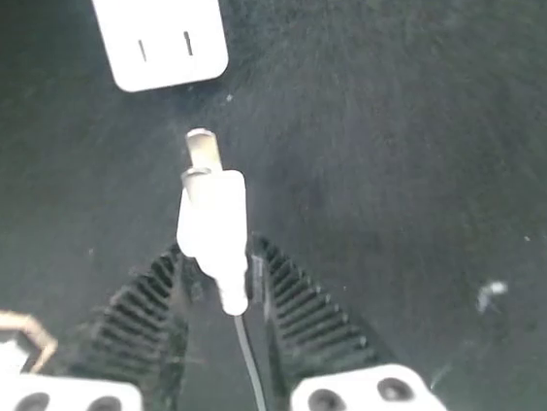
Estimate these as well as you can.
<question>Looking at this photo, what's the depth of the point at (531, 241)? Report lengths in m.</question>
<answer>0.171 m</answer>
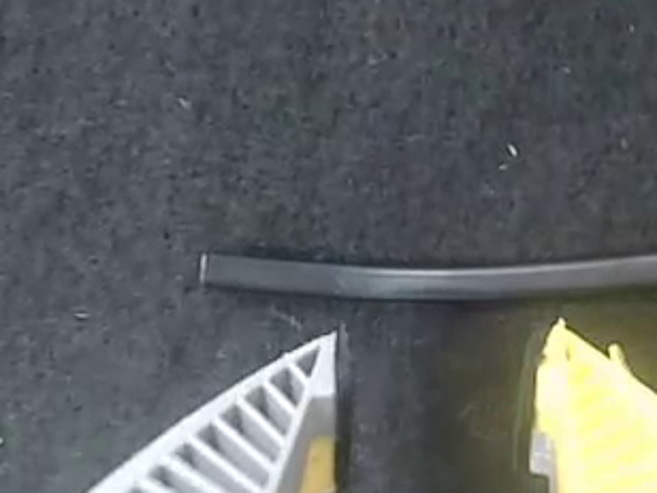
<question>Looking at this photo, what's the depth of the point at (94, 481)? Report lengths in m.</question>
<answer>0.151 m</answer>
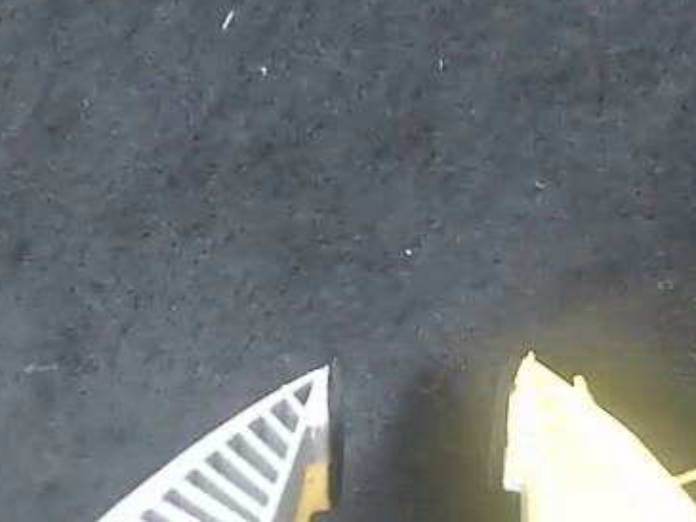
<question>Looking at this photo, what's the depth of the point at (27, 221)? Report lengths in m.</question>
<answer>0.153 m</answer>
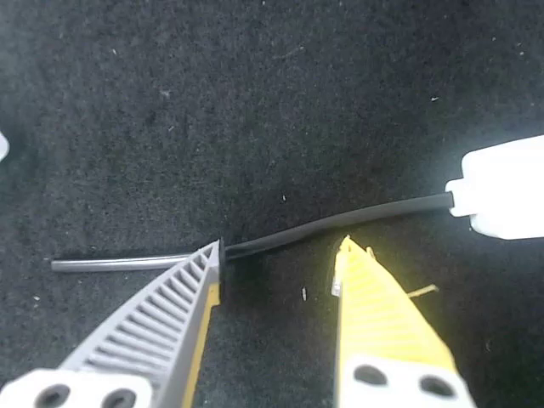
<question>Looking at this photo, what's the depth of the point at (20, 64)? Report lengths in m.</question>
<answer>0.136 m</answer>
